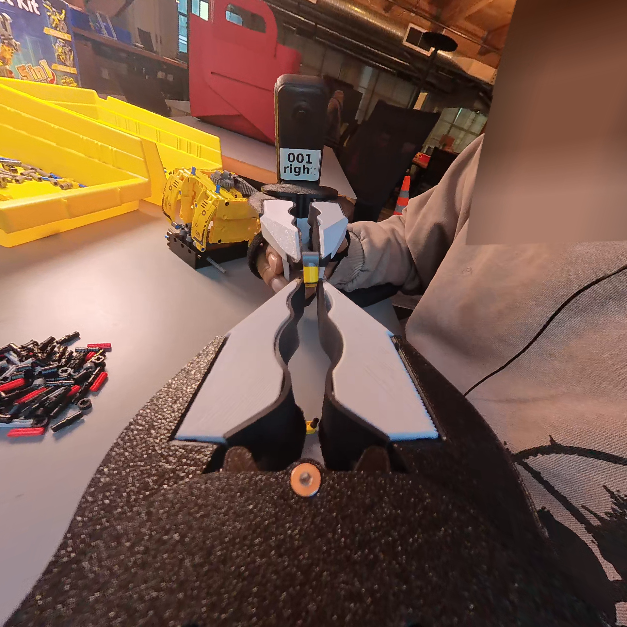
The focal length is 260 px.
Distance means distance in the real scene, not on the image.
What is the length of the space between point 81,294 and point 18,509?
19.1 cm

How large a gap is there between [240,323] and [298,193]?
171 millimetres

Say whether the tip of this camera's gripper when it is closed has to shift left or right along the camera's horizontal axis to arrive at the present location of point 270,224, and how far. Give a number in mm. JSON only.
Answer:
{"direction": "left", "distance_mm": 29}

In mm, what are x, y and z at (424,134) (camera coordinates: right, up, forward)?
(414, 669, 985)

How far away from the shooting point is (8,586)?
122 mm

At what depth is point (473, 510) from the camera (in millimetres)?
48

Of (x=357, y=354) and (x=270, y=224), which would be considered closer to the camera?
(x=357, y=354)

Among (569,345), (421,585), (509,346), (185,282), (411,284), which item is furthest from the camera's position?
(411,284)

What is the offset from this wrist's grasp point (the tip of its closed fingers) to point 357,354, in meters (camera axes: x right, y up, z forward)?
(0.015, -0.028, -0.064)

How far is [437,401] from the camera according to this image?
7.3 centimetres

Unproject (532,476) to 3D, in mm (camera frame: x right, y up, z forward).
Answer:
(140, -104, 168)

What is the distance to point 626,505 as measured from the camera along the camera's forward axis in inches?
5.22

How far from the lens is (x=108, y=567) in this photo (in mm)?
41

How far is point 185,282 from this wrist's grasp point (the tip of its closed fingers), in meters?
0.238

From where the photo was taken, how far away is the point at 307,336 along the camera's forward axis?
31.8 centimetres

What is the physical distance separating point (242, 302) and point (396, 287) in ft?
0.810

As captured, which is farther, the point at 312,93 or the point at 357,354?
the point at 312,93

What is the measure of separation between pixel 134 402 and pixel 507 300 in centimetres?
30.7

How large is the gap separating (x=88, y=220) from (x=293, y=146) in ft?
1.000

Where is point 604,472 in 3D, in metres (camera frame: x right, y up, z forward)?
(0.156, -0.085, 0.141)

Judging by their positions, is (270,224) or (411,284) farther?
(411,284)

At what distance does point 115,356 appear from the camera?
0.226m

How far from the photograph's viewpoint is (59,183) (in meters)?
0.408

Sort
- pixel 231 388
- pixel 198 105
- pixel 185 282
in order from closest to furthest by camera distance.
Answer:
pixel 231 388 < pixel 185 282 < pixel 198 105

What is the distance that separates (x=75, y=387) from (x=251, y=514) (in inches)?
8.61

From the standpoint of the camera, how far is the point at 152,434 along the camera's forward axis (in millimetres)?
64

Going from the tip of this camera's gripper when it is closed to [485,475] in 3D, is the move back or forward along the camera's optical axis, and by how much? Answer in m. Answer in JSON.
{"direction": "back", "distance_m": 0.096}
